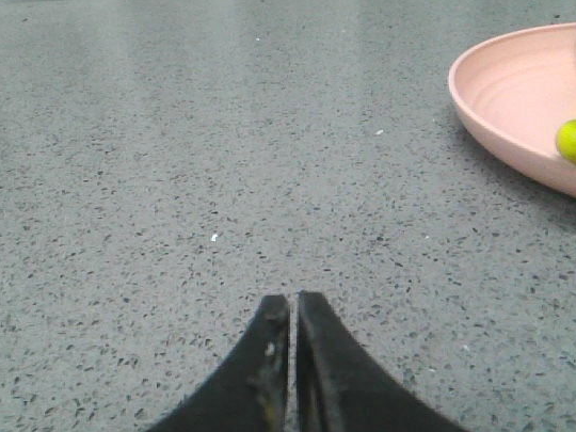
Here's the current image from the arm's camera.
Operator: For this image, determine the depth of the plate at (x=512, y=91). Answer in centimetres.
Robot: 30.4 cm
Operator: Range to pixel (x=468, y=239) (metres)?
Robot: 0.212 m
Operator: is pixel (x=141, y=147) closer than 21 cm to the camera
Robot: no
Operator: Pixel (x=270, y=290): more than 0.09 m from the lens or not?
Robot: yes
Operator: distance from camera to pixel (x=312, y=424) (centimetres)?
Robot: 8.7 cm
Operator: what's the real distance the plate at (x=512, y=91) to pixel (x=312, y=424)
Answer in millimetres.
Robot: 273 mm
